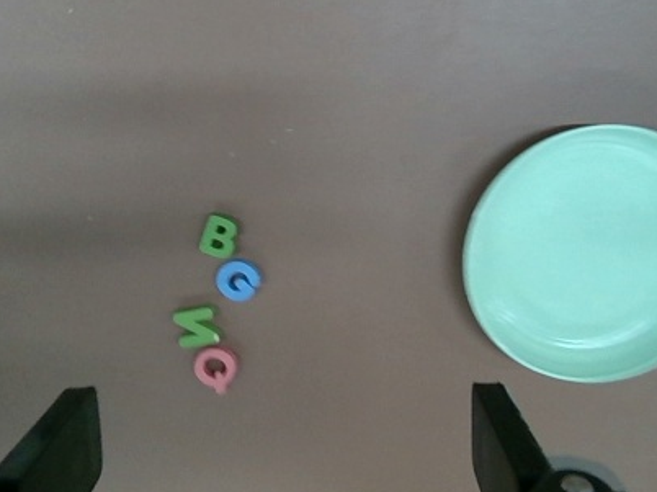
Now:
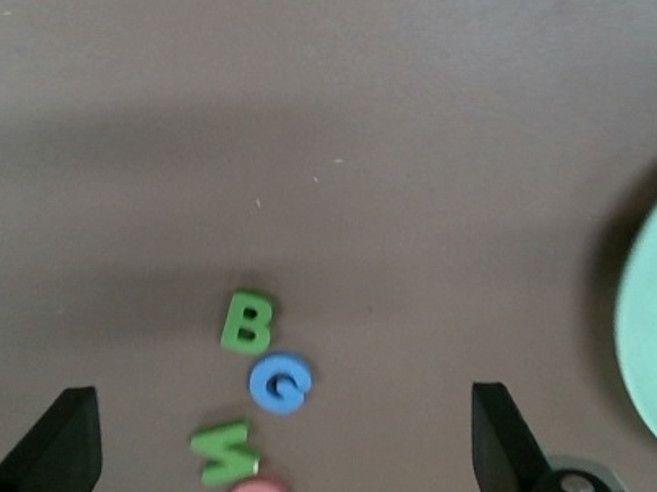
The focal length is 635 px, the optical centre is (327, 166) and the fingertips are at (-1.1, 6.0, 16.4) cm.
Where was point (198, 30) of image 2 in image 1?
[200, 32]
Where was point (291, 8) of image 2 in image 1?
[265, 22]
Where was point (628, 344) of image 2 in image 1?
[471, 269]
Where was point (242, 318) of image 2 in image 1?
[215, 232]
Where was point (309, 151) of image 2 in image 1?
[270, 121]
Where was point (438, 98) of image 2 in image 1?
[360, 92]
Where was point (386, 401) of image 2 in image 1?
[311, 299]
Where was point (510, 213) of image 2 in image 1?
[403, 175]
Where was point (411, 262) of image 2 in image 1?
[334, 204]
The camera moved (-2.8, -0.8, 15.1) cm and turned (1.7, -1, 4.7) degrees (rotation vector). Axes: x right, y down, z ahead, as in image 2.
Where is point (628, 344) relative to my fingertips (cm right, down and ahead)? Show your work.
Match in image 1: (471, 269)
Lens distortion: small
Corrected for the turn = (471, 269) rotated by (-1.7, 1, -4.7) degrees = (492, 276)
Shift in x = 492 - 628 = -136 px
Pixels from centre = 492 - 327 = 165 px
Depth = (focal length · move right - pixels from centre · move ahead) / shift = (635 · (-2.8) - 165 · 15.1) / (-136) = (-1778 - 2491.5) / (-136) = -4269.5 / (-136) = 31.4 cm
Right of the camera ≈ 15.0 cm
Down from the camera ≈ 8.9 cm
From the fingertips = (right, down, depth) - fingertips = (15.0, 8.9, 31.4) - (-1.1, 6.0, 16.4) = (16.1, 2.9, 15.0) cm
If I closed now, would that point be between the fingertips? no
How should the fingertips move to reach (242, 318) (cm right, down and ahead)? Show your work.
Match in image 1: (215, 232)
Lens distortion: small
Corrected for the turn = (215, 232) rotated by (-1.7, 1, -4.7) degrees = (233, 259)
Shift in y = 259 - 318 = -59 px
Pixels from centre = 259 - 166 = 93 px
Depth = (focal length · move down - pixels from centre · move ahead) / shift = (635 · (-0.8) - 93 · 15.1) / (-59) = (-508 - 1404.3) / (-59) = -1912.3 / (-59) = 32.4 cm
Right of the camera = (x - centre x) · depth / focal length = (242 - 327) · 32.4 / 635 = -4.3 cm
Down from the camera = (y - centre y) · depth / focal length = (318 - 166) · 32.4 / 635 = 7.8 cm
From the fingertips = (right, down, depth) - fingertips = (-4.3, 7.8, 32.4) - (-1.1, 6.0, 16.4) = (-3.2, 1.8, 16.0) cm
If I closed now, would that point be between the fingertips? no
